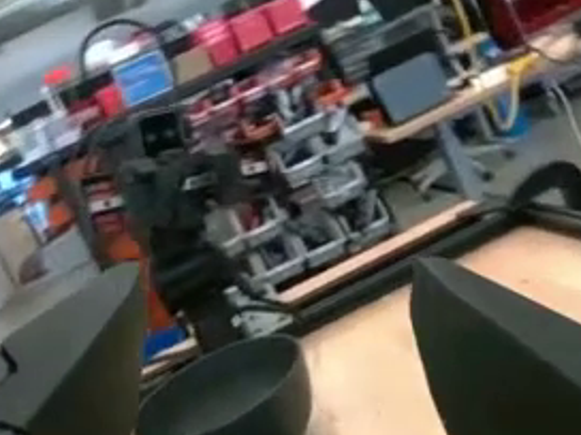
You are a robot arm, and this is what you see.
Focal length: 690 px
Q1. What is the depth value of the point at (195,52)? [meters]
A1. 2.324 m

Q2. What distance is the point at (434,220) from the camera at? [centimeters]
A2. 93.7 cm

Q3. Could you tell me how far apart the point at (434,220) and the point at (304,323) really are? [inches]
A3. 10.0 in

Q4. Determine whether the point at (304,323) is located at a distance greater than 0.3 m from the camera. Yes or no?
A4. yes

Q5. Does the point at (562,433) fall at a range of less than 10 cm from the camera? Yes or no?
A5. yes

